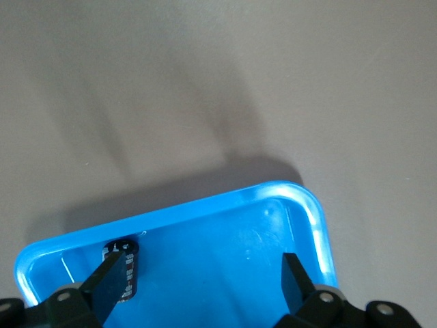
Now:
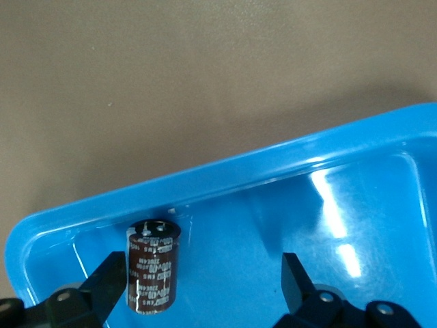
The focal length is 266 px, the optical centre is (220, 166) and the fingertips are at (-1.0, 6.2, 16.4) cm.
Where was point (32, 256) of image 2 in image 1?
[34, 269]
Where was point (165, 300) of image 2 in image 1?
[129, 293]
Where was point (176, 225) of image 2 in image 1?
[136, 243]
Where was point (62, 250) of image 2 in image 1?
[54, 263]
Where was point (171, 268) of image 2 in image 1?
[132, 273]
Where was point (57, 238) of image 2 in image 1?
[52, 256]
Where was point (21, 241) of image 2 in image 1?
[26, 260]
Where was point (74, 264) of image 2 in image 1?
[63, 271]
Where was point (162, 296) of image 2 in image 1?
[127, 291]
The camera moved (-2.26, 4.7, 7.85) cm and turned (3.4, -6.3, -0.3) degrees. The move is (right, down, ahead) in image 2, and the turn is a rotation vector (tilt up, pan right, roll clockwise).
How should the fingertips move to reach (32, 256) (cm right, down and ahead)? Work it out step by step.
Match in image 1: (34, 269)
Lens distortion: small
Without the rotation = (34, 269) rotated by (-3.4, 6.3, 0.3) degrees = (70, 279)
Parallax in x = 70 - 32 = 38 px
Pixels from centre = 70 - 220 = -150 px
Depth = (focal length * move right - pixels from centre * move ahead) / parallax = (266 * (-2.26) - (-150) * 7.85) / 38 = (-601.16 - (-1177.5)) / 38 = 576.34 / 38 = 15.2 cm
Right of the camera ~ -10.9 cm
Down from the camera ~ 5.2 cm
Offset = (right, down, depth) - fingertips = (-10.9, 5.2, 15.2) - (-1.0, 6.2, 16.4) = (-9.9, -1.0, -1.2) cm
Between the fingers? no
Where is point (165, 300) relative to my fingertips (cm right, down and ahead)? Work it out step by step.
Match in image 1: (129, 293)
Lens distortion: small
Without the rotation = (129, 293) rotated by (-3.4, 6.3, 0.3) degrees = (158, 308)
Parallax in y = 308 - 300 = 8 px, too small to triangulate
Depth ~ 14.7 cm
Right of the camera = (x - centre x) * depth / focal length = (165 - 220) * 14.7 / 266 = -3.0 cm
Down from the camera = (y - centre y) * depth / focal length = (300 - 166) * 14.7 / 266 = 7.4 cm
Offset = (right, down, depth) - fingertips = (-3.0, 7.4, 14.7) - (-1.0, 6.2, 16.4) = (-2.0, 1.2, -1.7) cm
Between the fingers? maybe
